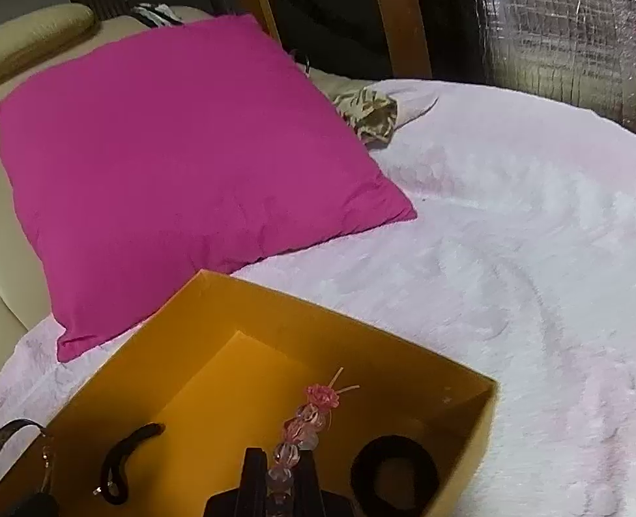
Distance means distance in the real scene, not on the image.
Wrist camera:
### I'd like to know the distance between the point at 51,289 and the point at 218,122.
Measured point to point, the point at 51,289 and the point at 218,122 are 230 mm apart.

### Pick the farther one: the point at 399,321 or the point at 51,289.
Between the point at 399,321 and the point at 51,289, the greater distance from the camera belongs to the point at 51,289.

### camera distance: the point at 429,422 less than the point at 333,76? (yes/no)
Yes

